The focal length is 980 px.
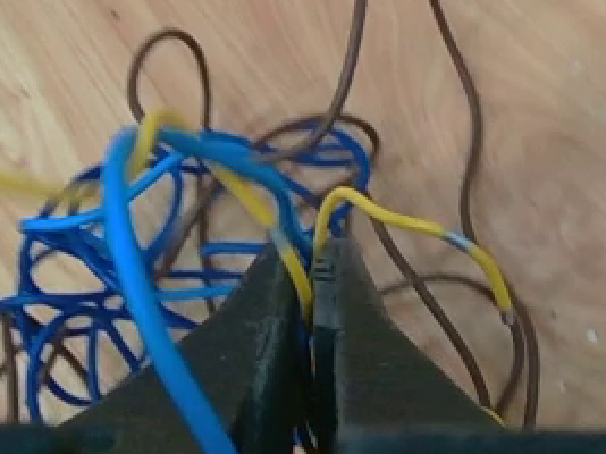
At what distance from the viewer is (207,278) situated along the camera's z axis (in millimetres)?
209

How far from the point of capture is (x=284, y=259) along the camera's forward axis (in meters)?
0.135

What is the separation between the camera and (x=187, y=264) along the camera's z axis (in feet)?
0.698

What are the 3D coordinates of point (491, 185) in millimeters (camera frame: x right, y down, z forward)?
(38, -9, 192)

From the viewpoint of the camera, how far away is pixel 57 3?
244 mm

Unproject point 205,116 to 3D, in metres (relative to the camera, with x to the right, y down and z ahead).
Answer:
(-0.022, -0.025, 0.220)

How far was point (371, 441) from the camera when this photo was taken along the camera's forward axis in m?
0.035

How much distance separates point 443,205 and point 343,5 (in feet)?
0.172

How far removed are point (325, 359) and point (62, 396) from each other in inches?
4.98

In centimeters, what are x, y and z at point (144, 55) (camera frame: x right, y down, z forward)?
(-3.7, -4.1, 23.0)

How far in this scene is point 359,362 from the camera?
9.6cm

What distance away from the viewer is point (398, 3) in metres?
0.210

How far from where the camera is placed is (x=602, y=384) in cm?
17.6

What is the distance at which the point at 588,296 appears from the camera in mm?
180
